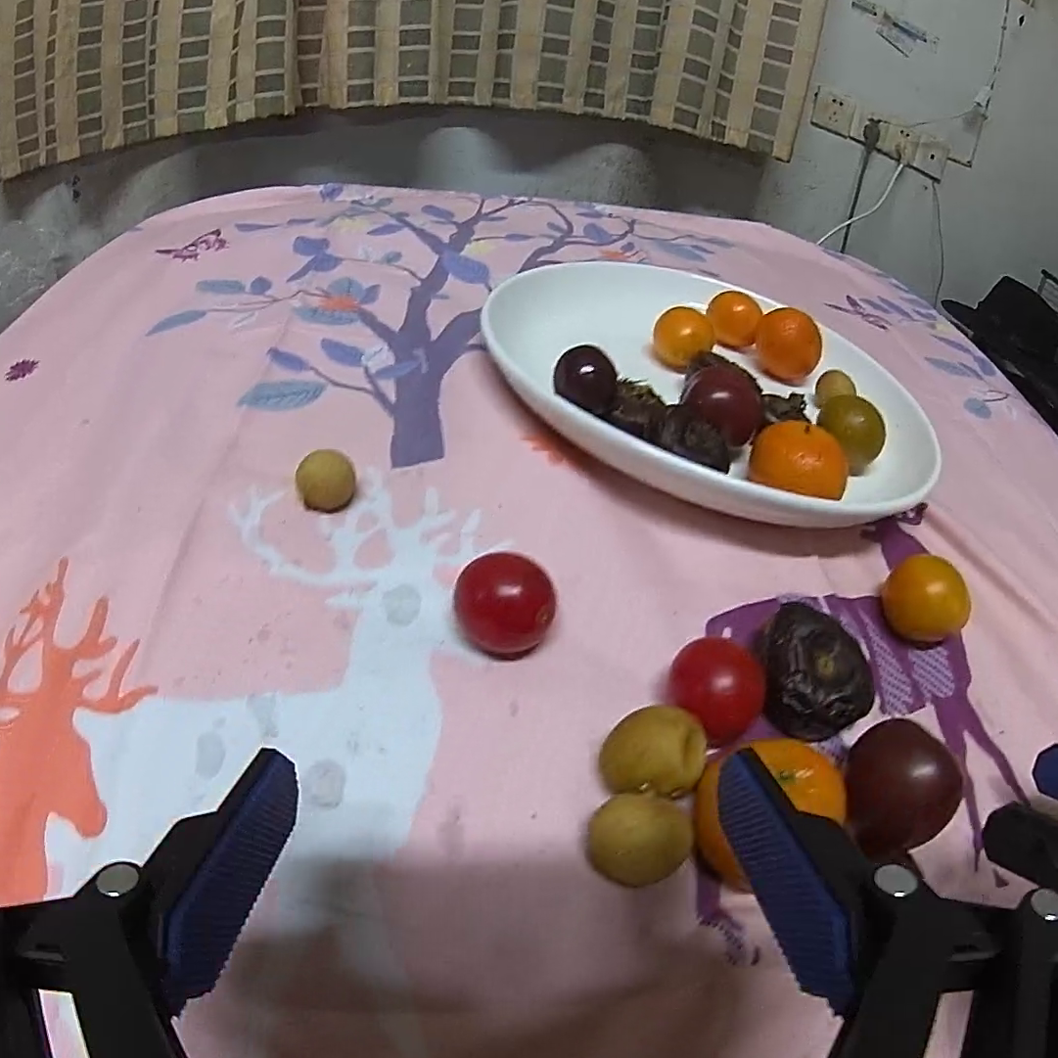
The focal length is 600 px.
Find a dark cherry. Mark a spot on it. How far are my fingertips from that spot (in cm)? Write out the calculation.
Where the fingertips would meet: pixel (504, 756), depth ~ 13.1 cm
Dark cherry: pixel (581, 377), depth ~ 22.2 cm
Forward = object depth - fingertip depth = 22.2 - 13.1 = 9.1 cm
Right of the fingertips ~ 3.0 cm
Down from the fingertips ~ -12.1 cm
Total distance = sqrt(forward**2 + right**2 + down**2) = sqrt(9.1**2 + 3.0**2 + (-12.1)**2) = 15.4 cm
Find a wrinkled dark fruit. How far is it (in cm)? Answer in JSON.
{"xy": [815, 667], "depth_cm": 17.0}
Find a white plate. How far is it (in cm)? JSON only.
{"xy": [609, 305], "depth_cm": 34.8}
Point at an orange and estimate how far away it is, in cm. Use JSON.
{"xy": [794, 456], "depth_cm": 21.7}
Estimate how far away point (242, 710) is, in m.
0.166
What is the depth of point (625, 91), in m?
0.700
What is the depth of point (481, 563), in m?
0.183
